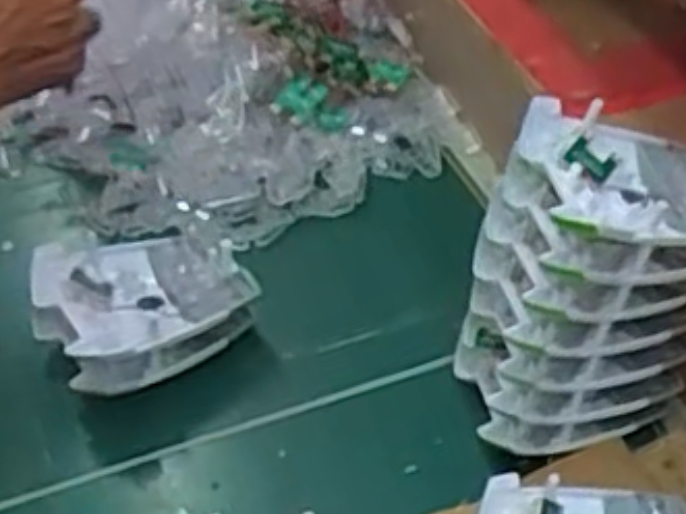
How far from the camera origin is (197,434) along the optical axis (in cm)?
63.3

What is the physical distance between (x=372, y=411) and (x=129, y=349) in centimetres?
13.2

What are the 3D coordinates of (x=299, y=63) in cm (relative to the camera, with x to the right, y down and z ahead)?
(-2.7, -12.9, 80.7)

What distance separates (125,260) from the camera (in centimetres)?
67.6

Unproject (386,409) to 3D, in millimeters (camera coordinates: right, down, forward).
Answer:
(25, 85, 641)

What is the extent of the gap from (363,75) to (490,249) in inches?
10.38

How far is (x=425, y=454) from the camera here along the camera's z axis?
2.010 feet

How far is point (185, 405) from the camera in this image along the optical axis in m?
0.64

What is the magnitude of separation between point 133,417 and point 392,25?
0.36 m

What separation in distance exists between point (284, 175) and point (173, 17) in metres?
0.14

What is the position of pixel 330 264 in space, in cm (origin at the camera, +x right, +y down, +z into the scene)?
(-0.6, 0.5, 73.1)

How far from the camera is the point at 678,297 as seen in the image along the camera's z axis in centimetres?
55.8

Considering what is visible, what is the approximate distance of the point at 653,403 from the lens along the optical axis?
1.978ft

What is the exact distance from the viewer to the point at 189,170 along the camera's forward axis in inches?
29.73

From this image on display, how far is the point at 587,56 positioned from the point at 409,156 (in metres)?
0.14

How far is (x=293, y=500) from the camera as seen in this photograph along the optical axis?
0.60 metres

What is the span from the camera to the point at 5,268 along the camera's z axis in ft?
2.35
